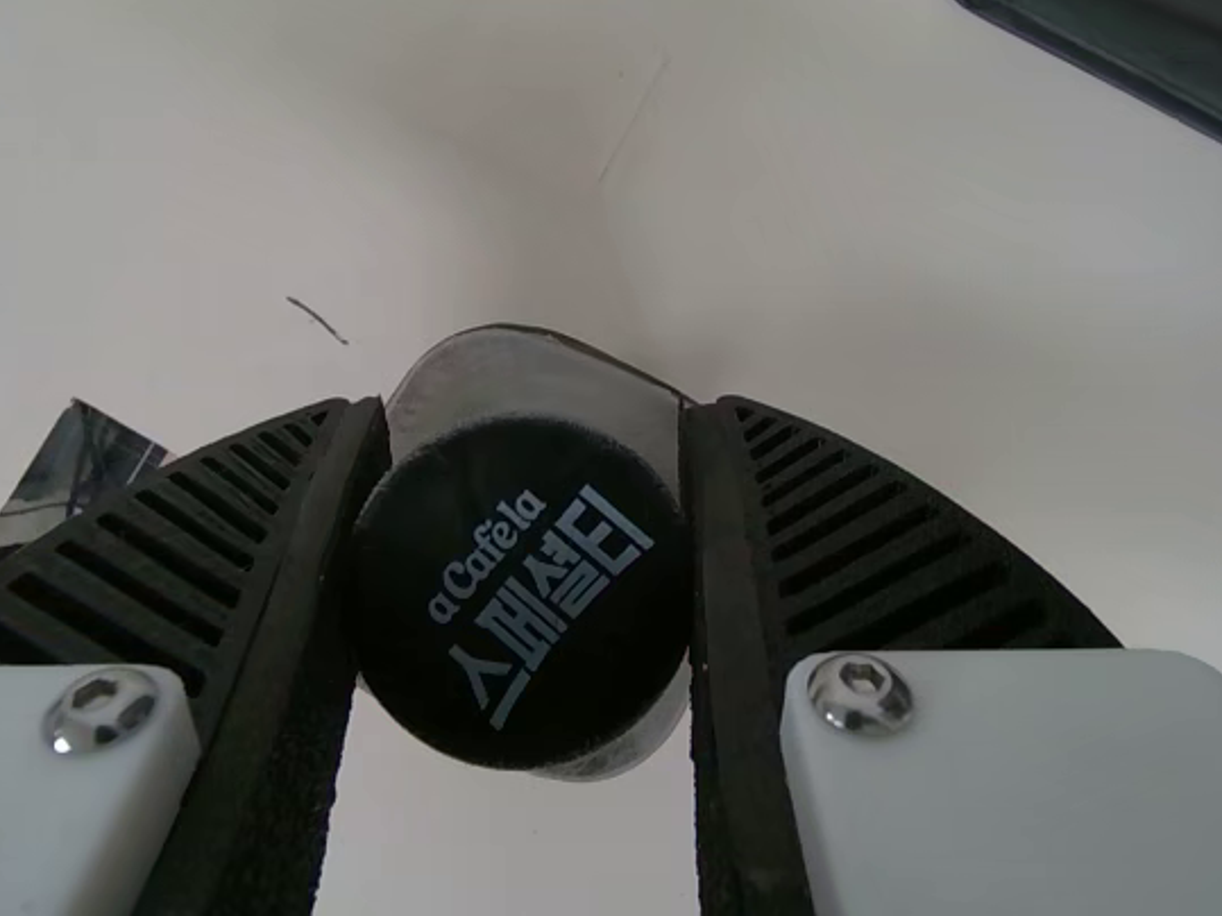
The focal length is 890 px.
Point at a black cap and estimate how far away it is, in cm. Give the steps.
Pixel: (524, 574)
Edges: (521, 418), (521, 767)
Apparent size = 767 − 418 = 349 px
True size ≈ 3.7 cm
Distance from the camera = focal length × true size ÷ apparent size = 890 × 3.7 ÷ 349 = 9.4 cm
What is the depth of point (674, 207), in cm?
26.5
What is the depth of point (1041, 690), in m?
0.064
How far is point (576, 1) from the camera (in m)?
0.270
